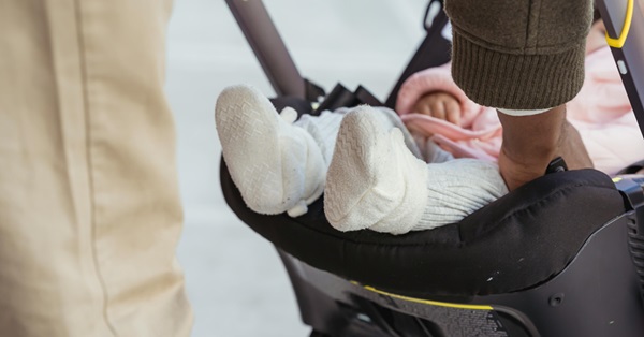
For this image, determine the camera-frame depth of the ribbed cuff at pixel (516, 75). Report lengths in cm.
100.1
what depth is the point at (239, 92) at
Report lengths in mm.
1119
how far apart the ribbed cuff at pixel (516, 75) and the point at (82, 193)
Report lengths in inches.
12.9
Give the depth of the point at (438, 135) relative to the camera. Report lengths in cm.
130.1
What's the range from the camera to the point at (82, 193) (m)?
0.878
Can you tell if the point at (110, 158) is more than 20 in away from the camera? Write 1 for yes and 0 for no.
1
